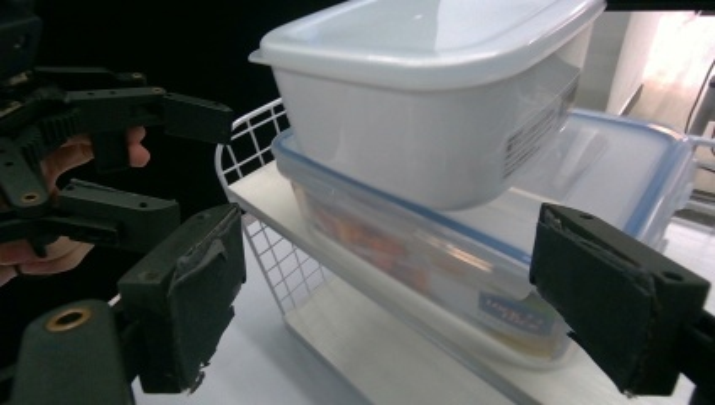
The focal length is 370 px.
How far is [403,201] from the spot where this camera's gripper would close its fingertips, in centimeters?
5.2

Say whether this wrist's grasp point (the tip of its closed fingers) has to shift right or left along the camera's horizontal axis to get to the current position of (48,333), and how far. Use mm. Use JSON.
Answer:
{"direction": "left", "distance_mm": 57}

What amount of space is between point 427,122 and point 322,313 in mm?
350

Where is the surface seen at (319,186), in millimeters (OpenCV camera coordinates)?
(-20, -8, 198)

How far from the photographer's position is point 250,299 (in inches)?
18.94

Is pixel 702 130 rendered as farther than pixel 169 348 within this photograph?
Yes

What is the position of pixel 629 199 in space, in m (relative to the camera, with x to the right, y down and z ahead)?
(0.109, -0.001, 0.145)

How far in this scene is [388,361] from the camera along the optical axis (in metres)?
0.37

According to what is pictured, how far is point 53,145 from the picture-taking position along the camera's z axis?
0.591 ft

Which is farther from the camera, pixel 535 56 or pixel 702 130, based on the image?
pixel 702 130

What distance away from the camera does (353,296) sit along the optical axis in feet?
1.44

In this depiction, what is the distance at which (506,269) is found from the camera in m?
0.13

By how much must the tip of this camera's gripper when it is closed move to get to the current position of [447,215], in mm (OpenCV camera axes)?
(29, -1, 39)

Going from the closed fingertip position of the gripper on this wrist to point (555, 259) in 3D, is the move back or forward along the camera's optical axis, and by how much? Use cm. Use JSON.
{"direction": "back", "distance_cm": 2.6}

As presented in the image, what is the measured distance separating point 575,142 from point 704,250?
98 mm

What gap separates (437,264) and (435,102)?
0.08m

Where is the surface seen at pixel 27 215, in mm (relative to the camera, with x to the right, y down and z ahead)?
(-117, 5, 129)

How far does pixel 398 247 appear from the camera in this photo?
0.599 feet

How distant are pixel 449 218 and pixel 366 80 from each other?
64 millimetres

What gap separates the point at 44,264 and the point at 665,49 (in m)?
3.15

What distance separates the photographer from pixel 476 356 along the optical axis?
17.1cm

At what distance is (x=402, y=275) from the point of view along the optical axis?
197 millimetres

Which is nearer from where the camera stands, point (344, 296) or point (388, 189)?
point (388, 189)

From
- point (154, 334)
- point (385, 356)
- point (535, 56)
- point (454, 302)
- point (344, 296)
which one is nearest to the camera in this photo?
point (154, 334)

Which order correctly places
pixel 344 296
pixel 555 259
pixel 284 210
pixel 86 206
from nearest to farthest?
pixel 555 259 → pixel 86 206 → pixel 284 210 → pixel 344 296

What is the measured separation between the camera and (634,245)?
2.85 inches

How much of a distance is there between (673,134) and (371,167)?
0.14m
